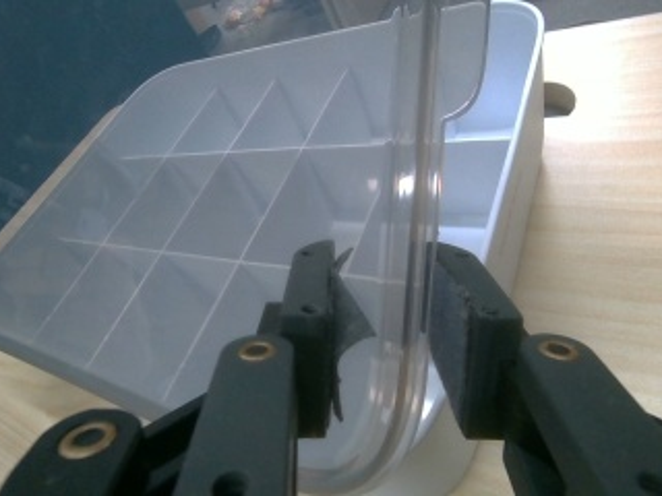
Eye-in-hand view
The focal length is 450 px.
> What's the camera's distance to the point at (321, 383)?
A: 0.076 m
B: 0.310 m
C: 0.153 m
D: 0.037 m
A: 0.076 m
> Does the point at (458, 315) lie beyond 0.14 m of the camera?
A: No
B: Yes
A: No
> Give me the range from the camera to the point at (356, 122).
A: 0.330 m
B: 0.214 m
B: 0.214 m
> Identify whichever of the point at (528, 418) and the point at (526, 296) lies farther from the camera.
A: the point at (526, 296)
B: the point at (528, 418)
A: the point at (526, 296)
